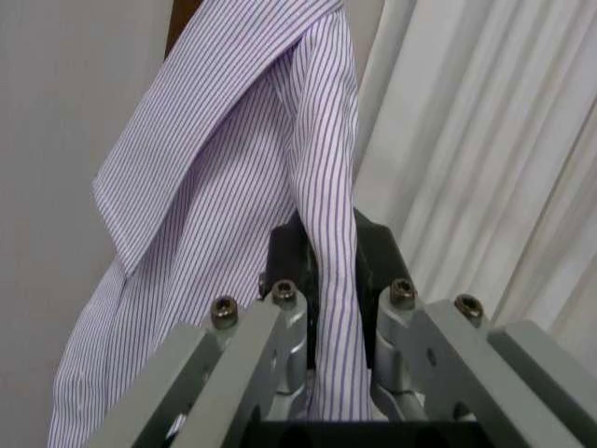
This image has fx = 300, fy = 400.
Give me the range from the camera to the spot at (279, 91). No need to be exact.
roughly 5 inches

In the actual world, the spot at (231, 175) is how far from the spot at (378, 233)? No need to be exact.
roughly 3 inches

I need to know: is the spot at (231, 175) nearer the camera than the spot at (334, 121) is?
no

How far does the shirt at (215, 188) lie from the point of view of this shot? No need to be exact.
roughly 6 inches

